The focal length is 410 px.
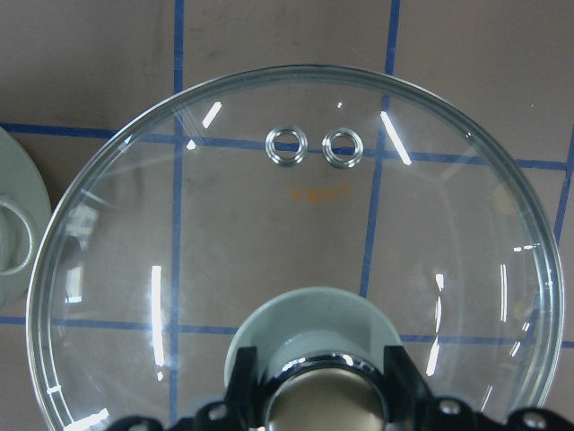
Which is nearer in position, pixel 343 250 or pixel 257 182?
pixel 257 182

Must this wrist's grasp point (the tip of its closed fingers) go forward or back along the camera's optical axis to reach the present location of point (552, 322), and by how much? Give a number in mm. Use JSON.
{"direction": "forward", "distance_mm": 43}

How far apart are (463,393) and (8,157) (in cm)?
51.8

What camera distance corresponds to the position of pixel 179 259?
1.517 feet

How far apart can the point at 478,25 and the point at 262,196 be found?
12.26 inches

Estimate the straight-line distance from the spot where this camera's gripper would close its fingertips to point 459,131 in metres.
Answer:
0.13

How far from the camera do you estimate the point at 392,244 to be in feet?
1.58

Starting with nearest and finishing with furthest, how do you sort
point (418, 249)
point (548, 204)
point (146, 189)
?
point (146, 189)
point (418, 249)
point (548, 204)

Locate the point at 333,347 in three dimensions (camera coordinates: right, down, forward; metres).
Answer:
(0.014, 0.046, 0.143)

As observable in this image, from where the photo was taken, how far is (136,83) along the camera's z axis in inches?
18.36

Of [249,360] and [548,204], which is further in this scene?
[548,204]

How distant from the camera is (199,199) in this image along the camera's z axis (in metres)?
0.46

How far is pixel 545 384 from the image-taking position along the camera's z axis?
0.670 feet

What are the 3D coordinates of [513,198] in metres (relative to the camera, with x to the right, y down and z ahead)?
(0.109, -0.007, 0.204)

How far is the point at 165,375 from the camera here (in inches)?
18.76

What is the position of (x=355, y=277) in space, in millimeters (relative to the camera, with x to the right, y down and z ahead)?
(76, 78, 497)

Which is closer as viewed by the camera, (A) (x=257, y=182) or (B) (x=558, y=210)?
(A) (x=257, y=182)

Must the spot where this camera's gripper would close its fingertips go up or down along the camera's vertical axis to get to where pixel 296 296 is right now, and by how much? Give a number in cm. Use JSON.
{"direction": "up", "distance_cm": 2.7}

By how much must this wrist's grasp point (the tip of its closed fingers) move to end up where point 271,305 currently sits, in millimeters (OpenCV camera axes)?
(-19, -23, 5)

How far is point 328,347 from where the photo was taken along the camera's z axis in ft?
0.47

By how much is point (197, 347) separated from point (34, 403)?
26.4 cm

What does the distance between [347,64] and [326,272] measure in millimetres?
243

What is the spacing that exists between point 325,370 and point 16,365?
0.56m

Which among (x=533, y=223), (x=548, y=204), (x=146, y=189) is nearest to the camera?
(x=533, y=223)

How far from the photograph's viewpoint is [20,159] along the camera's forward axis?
0.43 metres

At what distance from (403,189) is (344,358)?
35.1 centimetres

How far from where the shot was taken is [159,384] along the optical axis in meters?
0.48
